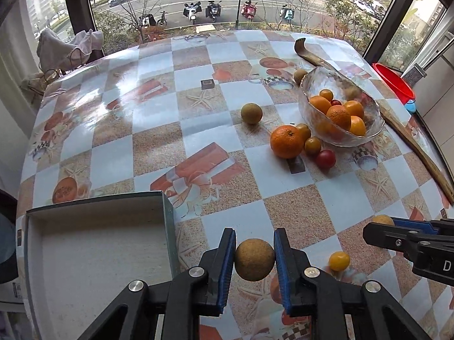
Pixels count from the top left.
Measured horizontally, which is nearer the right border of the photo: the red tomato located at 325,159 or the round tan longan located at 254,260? The red tomato.
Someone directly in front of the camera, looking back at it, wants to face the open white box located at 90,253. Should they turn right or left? Right.
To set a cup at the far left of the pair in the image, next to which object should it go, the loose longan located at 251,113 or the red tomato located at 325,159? The loose longan.
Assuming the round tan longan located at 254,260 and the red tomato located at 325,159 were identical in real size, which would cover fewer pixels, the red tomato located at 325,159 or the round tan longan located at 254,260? The red tomato.
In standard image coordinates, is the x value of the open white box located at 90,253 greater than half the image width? No.
